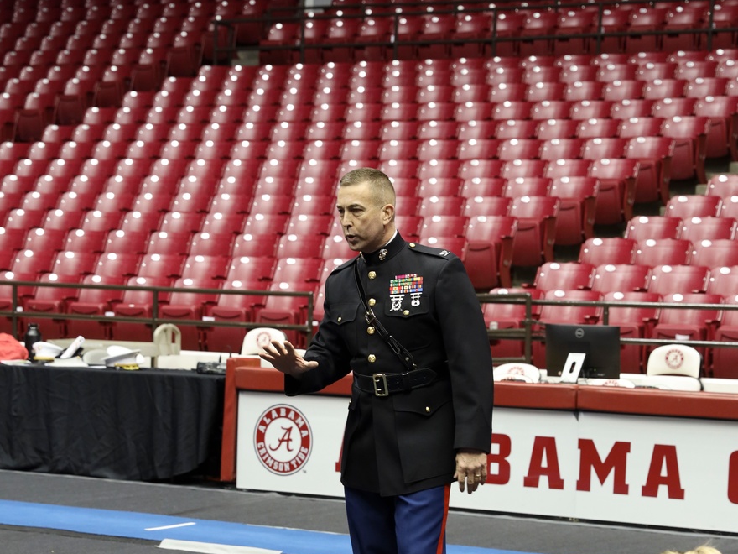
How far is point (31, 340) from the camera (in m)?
12.09
